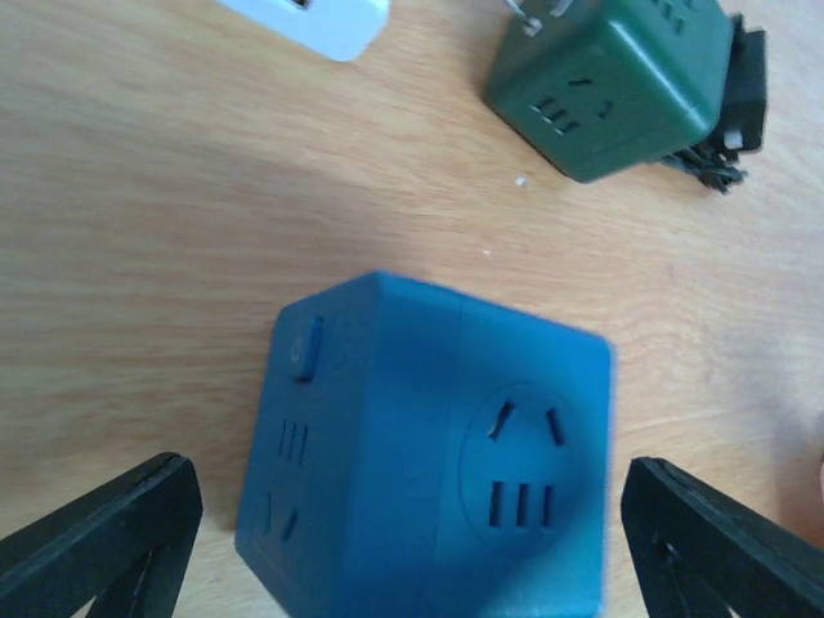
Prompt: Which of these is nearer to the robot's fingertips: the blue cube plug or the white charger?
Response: The blue cube plug.

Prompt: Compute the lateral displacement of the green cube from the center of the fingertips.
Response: Right by 6.1 cm.

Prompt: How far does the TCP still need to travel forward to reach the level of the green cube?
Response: 9.7 cm.

